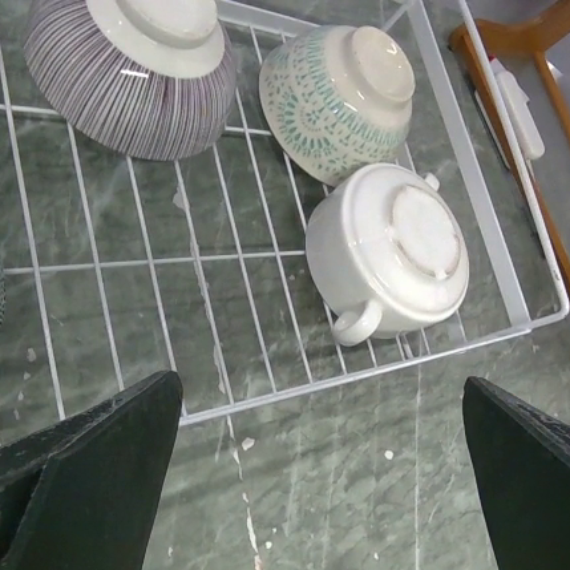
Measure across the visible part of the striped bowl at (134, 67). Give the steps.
Physical size ≈ 10.0 cm
Opposite edges: (35, 80), (235, 80)
Size in pixels = 235 − 35 = 200 px
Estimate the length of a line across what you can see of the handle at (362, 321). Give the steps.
Physical size ≈ 3.1 cm
Opposite edges: (334, 336), (381, 312)
Size in pixels = √((381 − 334)² + (336 − 312)²) = 53 px
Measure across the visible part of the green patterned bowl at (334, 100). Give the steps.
Physical size ≈ 10.1 cm
Opposite edges: (270, 129), (412, 69)
Size in pixels = √((412 − 270)² + (129 − 69)²) = 154 px
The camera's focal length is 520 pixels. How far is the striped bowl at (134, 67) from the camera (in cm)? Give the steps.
Distance from the camera = focal length × physical size / size in pixels = 520 × 10.0 / 200 = 26.0 cm
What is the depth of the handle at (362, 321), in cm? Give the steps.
Distance from the camera = focal length × physical size / size in pixels = 520 × 3.1 / 53 = 30.4 cm
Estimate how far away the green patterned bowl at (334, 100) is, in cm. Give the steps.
Distance from the camera = focal length × physical size / size in pixels = 520 × 10.1 / 154 = 34.1 cm
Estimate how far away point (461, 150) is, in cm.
35.9
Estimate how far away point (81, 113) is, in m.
0.254
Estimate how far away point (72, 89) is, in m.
0.247
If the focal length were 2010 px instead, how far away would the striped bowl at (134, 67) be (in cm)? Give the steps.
Distance from the camera = focal length × physical size / size in pixels = 2010 × 10.0 / 200 = 100.5 cm
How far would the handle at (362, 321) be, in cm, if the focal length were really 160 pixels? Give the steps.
Distance from the camera = focal length × physical size / size in pixels = 160 × 3.1 / 53 = 9.4 cm
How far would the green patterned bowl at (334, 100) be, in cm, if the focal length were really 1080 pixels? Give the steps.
Distance from the camera = focal length × physical size / size in pixels = 1080 × 10.1 / 154 = 70.8 cm
